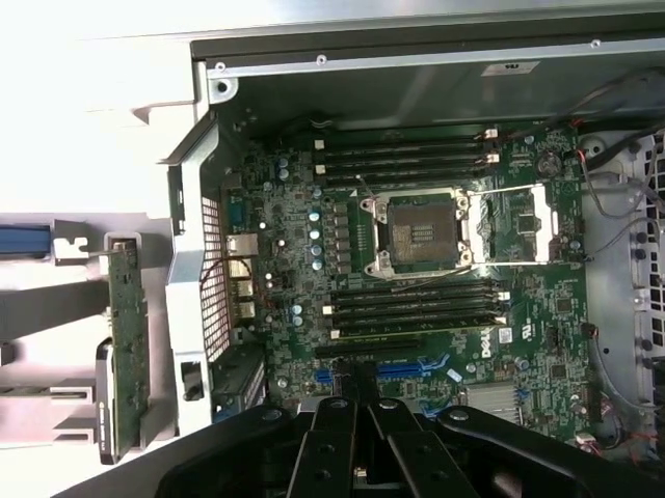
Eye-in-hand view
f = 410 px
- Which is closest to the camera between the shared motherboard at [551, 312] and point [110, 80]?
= point [110, 80]
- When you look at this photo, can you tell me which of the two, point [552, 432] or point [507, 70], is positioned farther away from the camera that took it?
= point [552, 432]
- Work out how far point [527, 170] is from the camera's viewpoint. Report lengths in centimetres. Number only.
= 35.2
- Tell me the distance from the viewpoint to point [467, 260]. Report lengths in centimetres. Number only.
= 34.8
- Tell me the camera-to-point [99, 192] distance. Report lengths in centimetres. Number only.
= 36.7
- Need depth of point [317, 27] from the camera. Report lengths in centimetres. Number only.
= 19.8
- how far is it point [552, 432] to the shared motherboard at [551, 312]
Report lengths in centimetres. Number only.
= 10.7
